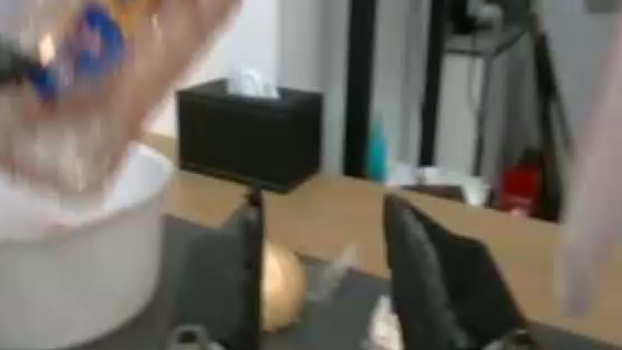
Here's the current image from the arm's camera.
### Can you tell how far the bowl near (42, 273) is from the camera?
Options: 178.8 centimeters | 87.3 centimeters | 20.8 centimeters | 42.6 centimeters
42.6 centimeters

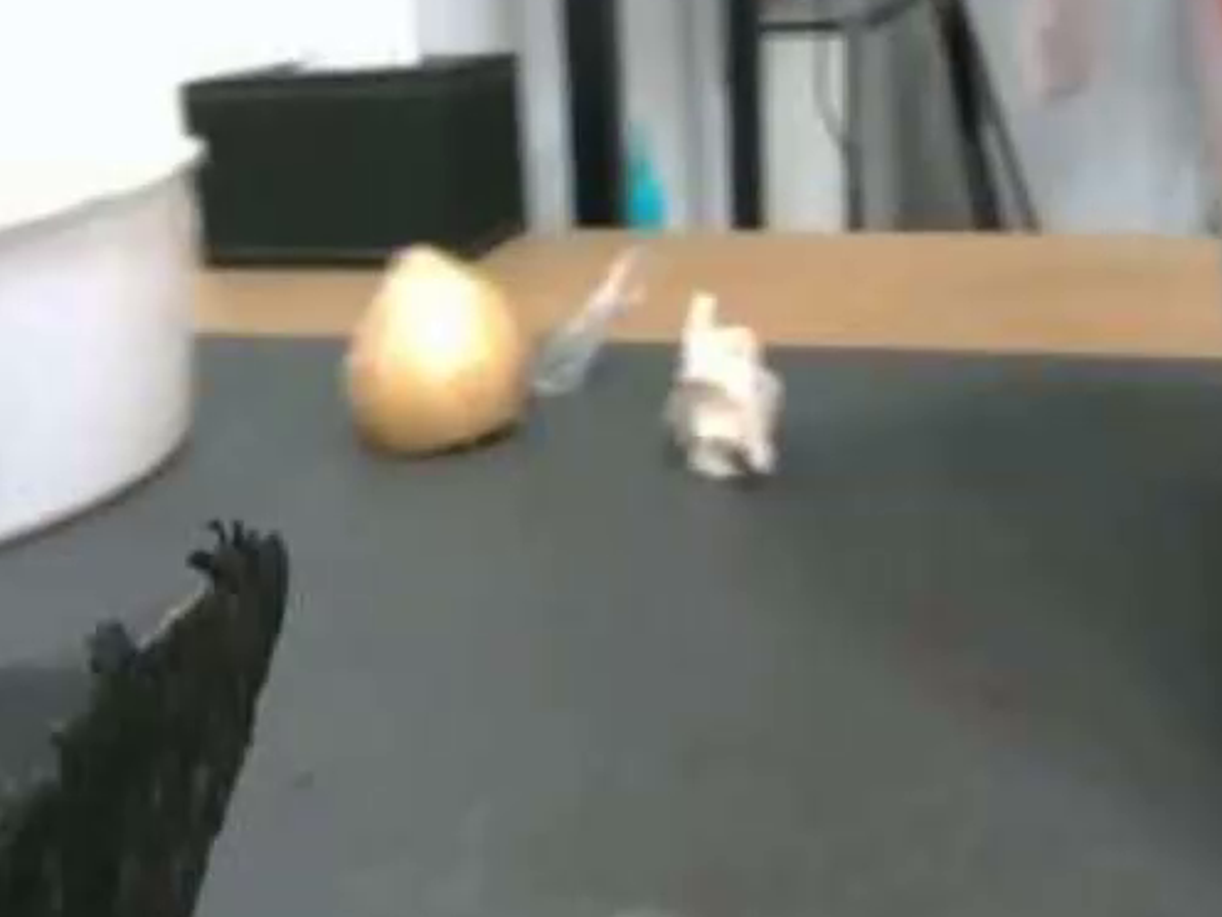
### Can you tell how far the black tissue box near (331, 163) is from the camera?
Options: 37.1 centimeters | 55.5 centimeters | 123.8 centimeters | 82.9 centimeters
82.9 centimeters

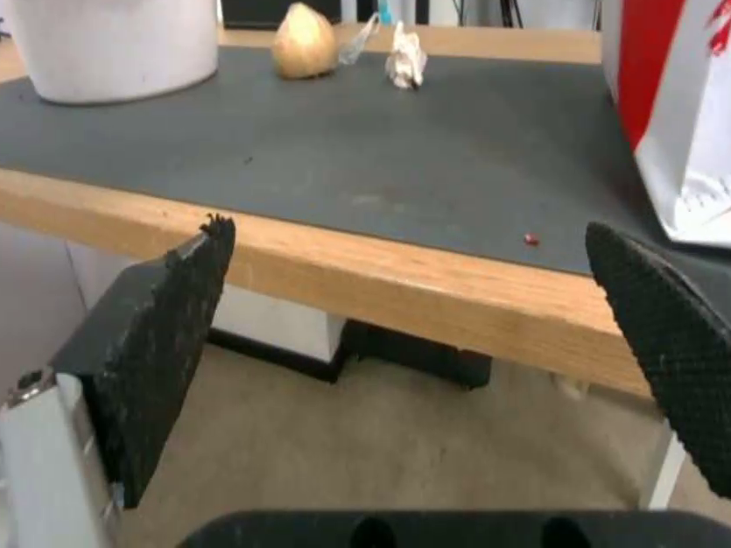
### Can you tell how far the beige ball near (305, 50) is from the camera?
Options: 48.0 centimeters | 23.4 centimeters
48.0 centimeters

